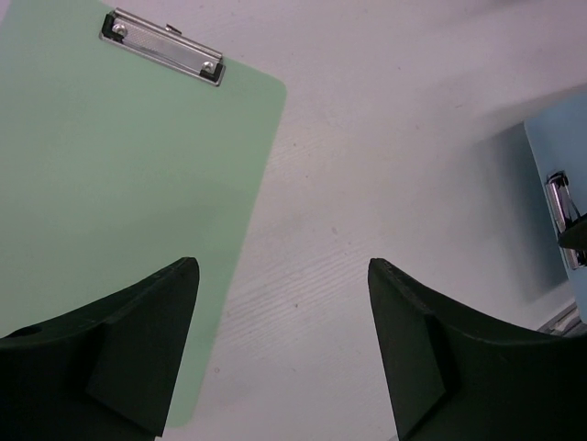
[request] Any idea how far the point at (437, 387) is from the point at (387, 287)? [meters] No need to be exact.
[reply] 0.04m
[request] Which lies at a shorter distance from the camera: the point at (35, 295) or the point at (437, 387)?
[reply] the point at (437, 387)
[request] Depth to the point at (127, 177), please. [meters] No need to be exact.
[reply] 0.29m
